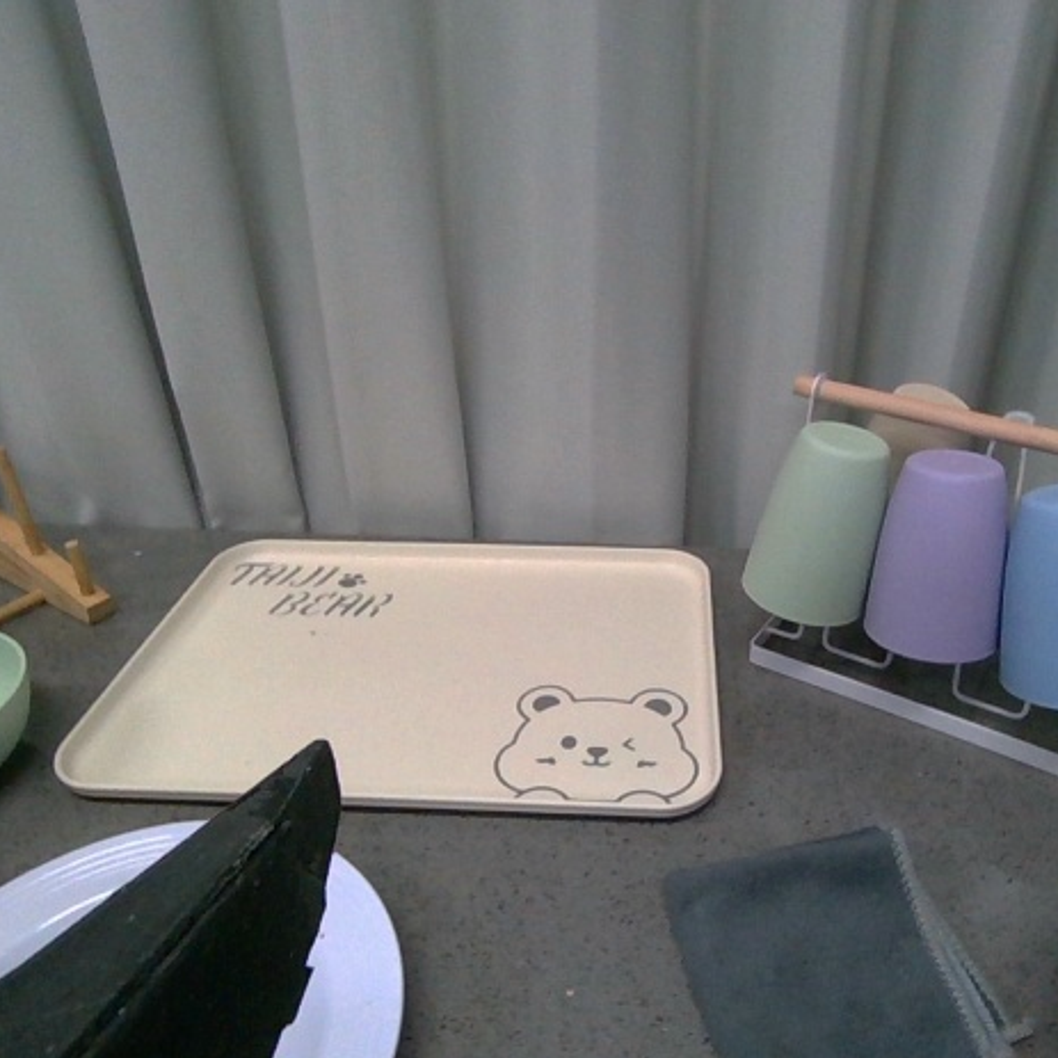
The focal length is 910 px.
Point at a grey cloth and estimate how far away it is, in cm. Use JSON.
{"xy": [826, 960], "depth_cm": 39.9}
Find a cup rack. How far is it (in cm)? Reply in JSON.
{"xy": [1050, 435], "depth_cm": 51.0}
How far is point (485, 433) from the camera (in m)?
0.71
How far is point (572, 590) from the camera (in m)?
0.68
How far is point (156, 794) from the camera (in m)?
0.49
